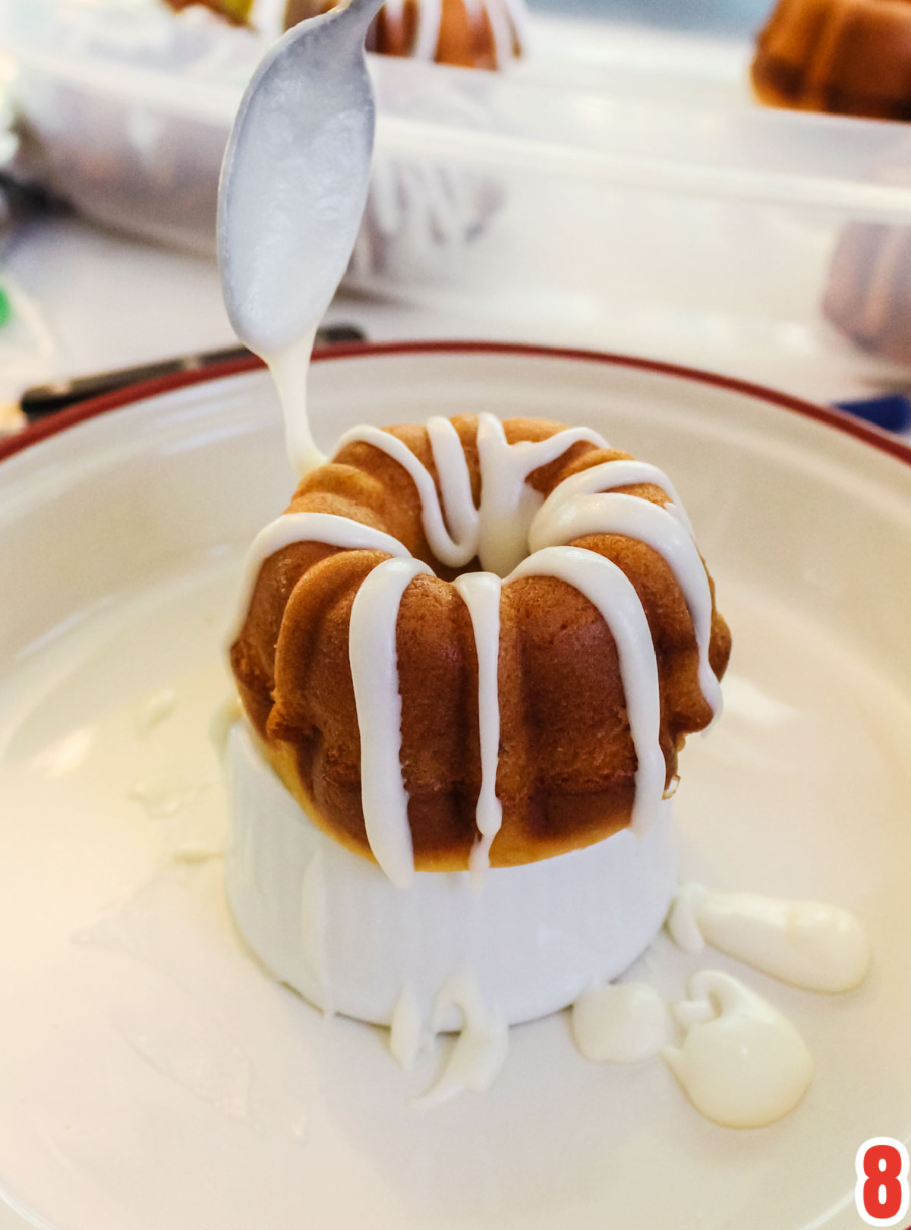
The distance between the lens and the dark utensil handle is 43 cm.
The width of the mini bundt cake at (474,651) is 9 cm.
The length of the icing drip on plate at (776,936) is about 4 cm.
